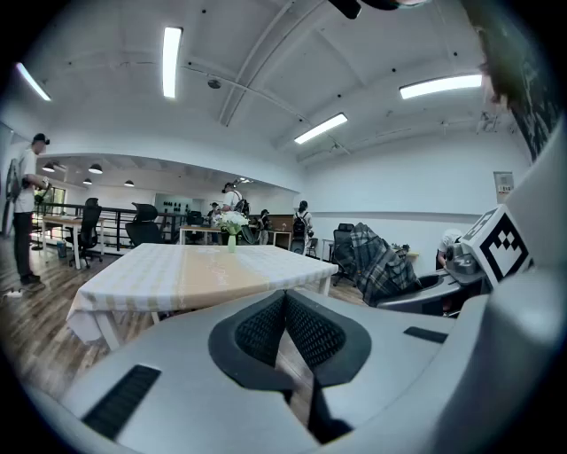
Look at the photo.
* **range to the plaid blanket located at (377, 262):** 0.14 m.
* **range to the point at (299, 116):** 2.14 m.
* **range to the point at (368, 206):** 2.75 m.
* **range to the point at (369, 167):** 2.71 m.
* **range to the point at (379, 205):** 2.56 m.
* **range to the point at (206, 138):** 2.58 m.
* **more distant: the point at (320, 136) or the point at (345, 231):** The point at (320, 136).
